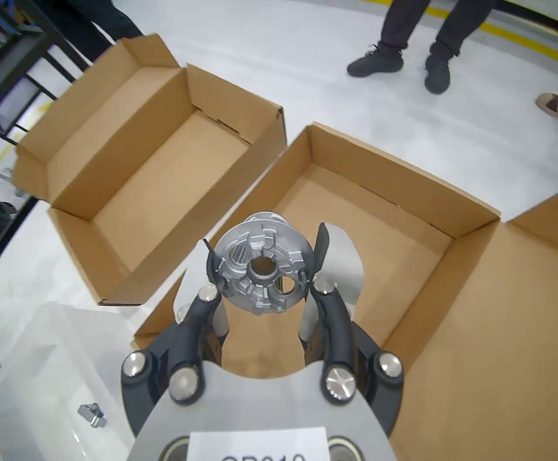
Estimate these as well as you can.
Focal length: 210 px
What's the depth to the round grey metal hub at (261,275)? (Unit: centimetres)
11.7
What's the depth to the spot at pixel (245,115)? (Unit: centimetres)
30.4
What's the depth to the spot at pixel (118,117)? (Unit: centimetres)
35.9
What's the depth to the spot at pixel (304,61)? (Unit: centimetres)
110.6
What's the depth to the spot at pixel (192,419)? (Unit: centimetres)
5.2
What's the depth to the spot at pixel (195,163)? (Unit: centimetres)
35.2
